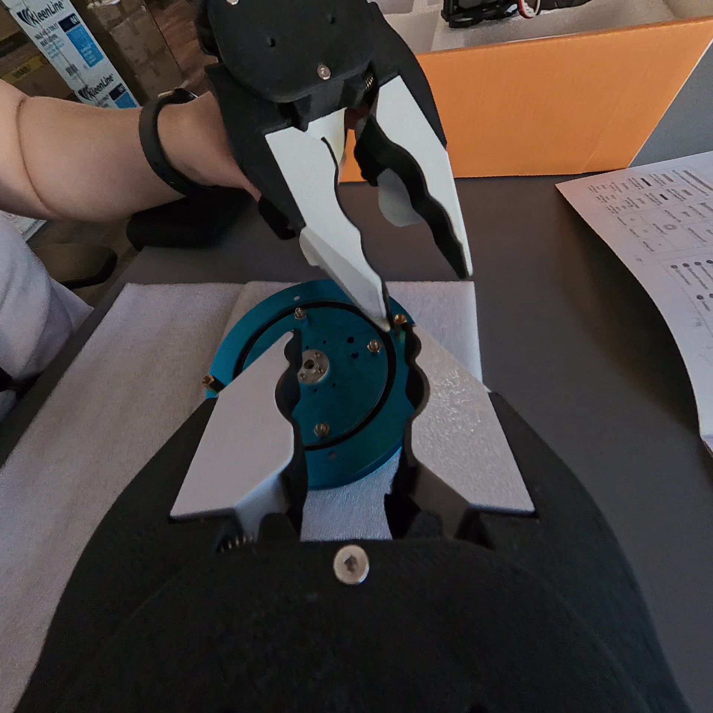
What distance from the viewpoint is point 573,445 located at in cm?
14.9

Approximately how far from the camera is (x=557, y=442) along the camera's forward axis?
0.496 feet

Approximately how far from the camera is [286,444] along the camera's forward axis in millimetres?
77

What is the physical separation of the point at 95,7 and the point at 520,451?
335.1 centimetres

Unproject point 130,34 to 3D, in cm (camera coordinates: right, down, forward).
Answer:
(-157.7, -224.8, 208.8)

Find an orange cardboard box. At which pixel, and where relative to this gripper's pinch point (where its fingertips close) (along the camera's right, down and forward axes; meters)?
[540, 108], offset (0.130, -0.160, 0.056)

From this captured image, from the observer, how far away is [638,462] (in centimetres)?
14.2

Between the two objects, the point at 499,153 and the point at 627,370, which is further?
the point at 499,153

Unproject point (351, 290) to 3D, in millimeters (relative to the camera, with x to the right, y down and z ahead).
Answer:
(-3, -32, 148)

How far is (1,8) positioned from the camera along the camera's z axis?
1531 millimetres

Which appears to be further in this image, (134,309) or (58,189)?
(58,189)

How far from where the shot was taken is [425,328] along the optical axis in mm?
192

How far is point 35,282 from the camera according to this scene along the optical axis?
243mm

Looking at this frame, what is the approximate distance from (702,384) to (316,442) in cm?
18.9

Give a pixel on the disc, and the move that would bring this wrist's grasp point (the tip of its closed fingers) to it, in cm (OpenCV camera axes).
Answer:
(347, 389), offset (-0.3, 3.0, -0.2)

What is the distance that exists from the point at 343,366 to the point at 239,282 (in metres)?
0.135

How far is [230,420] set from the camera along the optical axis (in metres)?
0.084

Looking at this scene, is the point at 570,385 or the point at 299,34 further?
the point at 570,385

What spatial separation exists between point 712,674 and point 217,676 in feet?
0.577
